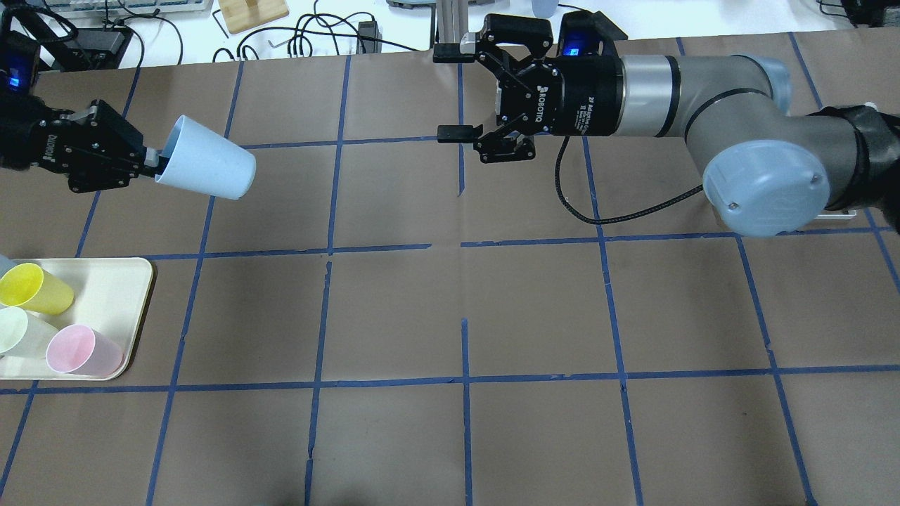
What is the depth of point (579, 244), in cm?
86.9
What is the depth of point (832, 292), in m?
0.81
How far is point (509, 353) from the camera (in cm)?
79.8
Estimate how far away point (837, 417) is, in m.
0.74
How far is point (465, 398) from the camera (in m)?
0.77
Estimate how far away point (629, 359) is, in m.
0.78
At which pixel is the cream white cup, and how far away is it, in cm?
(22, 333), 77.7 cm
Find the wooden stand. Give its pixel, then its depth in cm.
(238, 15), 126.0 cm
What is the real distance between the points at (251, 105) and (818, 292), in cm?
112.3
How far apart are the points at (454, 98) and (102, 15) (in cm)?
99.9
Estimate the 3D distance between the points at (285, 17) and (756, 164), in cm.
123.6
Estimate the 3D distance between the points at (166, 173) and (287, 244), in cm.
40.9
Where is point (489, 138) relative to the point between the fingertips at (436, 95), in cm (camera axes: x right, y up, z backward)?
5.4, -3.6, -2.4
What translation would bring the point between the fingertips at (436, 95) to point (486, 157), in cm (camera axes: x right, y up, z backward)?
5.2, -5.2, -4.3
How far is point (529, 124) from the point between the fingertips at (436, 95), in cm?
9.6
